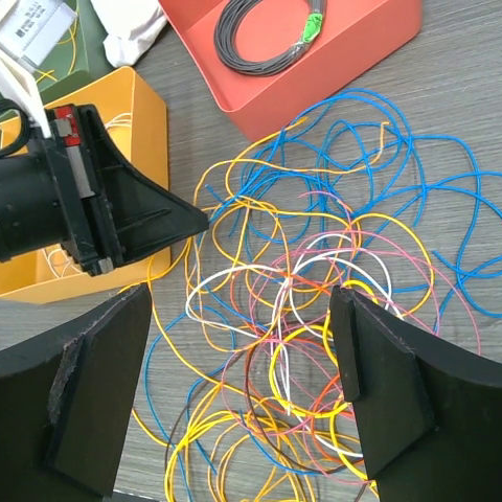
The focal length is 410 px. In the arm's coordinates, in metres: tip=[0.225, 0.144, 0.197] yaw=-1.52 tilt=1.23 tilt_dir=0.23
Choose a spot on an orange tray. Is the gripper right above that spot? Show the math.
Orange tray: pixel (364, 30)
Where the gripper would land: (348, 343)
Error right in the picture ≈ 0.040 m
Error up in the picture ≈ 0.231 m
Picture right, in the arm's axes = (cos(yaw), sin(yaw)) = (cos(-1.52), sin(-1.52)) = (0.051, -0.999)
Picture up, in the arm's axes = (-sin(yaw), cos(yaw)) = (0.999, 0.051)
Move = error right × picture right + error up × picture up = 0.040 × (0.051, -0.999) + 0.231 × (0.999, 0.051) = (0.233, -0.028) m
New position = tip + move = (0.225, 0.144) + (0.233, -0.028) = (0.458, 0.116) m
Length of the move = √(0.233² + (-0.028)²) = 0.235 m
Lined up (within 0.02 m)? 0.235 ≥ 0.02, so no
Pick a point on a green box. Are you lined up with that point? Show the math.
Green box: pixel (92, 65)
Where the gripper would land: (348, 343)
Error right in the picture ≈ -0.236 m
Error up in the picture ≈ 0.289 m
Picture right, in the arm's axes = (cos(yaw), sin(yaw)) = (cos(-1.52), sin(-1.52)) = (0.051, -0.999)
Picture up, in the arm's axes = (-sin(yaw), cos(yaw)) = (0.999, 0.051)
Move = error right × picture right + error up × picture up = -0.236 × (0.051, -0.999) + 0.289 × (0.999, 0.051) = (0.277, 0.251) m
New position = tip + move = (0.225, 0.144) + (0.277, 0.251) = (0.502, 0.395) m
Length of the move = √(0.277² + 0.251²) = 0.374 m
Lined up (within 0.02 m)? 0.374 ≥ 0.02, so no
